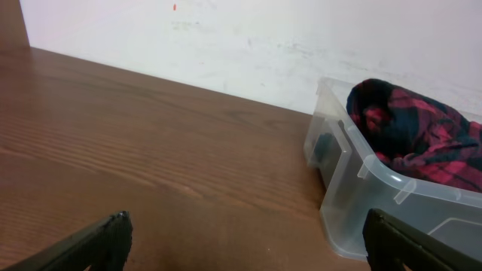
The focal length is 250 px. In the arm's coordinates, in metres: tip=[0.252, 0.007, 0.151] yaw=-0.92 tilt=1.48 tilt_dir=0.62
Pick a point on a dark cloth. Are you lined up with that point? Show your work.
Dark cloth: at (422, 138)
Where the gripper would land if lowered vertically: below the picture
Gap right in the picture ≈ 0.182 m
Gap up in the picture ≈ 0.137 m
Picture right, in the arm's axes = (cos(yaw), sin(yaw)) = (cos(-0.92), sin(-0.92)) = (0.606, -0.796)
Picture up, in the arm's axes = (-sin(yaw), cos(yaw)) = (0.796, 0.606)
Move = gap right × picture right + gap up × picture up = 0.182 × (0.606, -0.796) + 0.137 × (0.796, 0.606) = (0.219, -0.062) m
Goal = tip + move = (0.252, 0.007) + (0.219, -0.062) = (0.471, -0.055) m
Length of the move = √(0.219² + (-0.062)²) = 0.228 m
Lined up (within 0.02 m)? 0.228 ≥ 0.02, so no
